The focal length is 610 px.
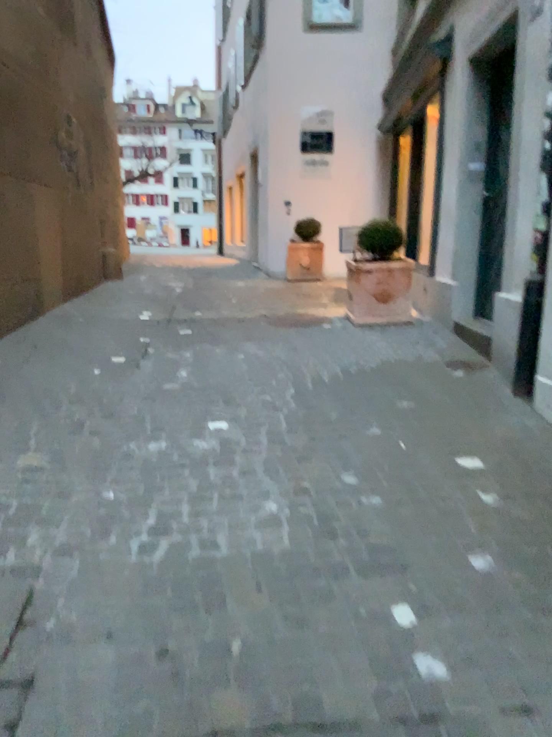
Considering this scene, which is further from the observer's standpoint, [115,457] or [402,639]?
[115,457]

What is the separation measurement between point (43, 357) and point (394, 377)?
2.42 meters

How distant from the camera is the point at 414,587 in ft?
6.14

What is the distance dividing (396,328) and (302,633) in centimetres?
351

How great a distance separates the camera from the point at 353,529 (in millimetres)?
2189

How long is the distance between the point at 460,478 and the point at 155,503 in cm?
128

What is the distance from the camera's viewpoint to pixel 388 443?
291cm

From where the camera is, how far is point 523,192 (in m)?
3.54

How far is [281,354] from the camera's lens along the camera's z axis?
4.31 m

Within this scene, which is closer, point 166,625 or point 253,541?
point 166,625

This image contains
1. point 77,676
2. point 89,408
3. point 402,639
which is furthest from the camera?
point 89,408

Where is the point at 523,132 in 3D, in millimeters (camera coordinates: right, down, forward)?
(1443, -1322, 3520)

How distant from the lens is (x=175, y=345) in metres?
4.59

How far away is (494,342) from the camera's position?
385cm

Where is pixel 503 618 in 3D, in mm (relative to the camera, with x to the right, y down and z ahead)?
(654, 740, 1737)

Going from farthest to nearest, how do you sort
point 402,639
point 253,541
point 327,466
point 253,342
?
1. point 253,342
2. point 327,466
3. point 253,541
4. point 402,639

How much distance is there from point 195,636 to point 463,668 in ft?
2.34

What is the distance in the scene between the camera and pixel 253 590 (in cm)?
186

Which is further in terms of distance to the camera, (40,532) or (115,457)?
(115,457)

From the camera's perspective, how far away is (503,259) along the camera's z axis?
3.88 metres

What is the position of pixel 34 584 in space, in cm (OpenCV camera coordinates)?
(-76, 71, 191)

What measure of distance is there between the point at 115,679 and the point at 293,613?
1.70 ft

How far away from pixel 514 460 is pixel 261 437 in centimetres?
118
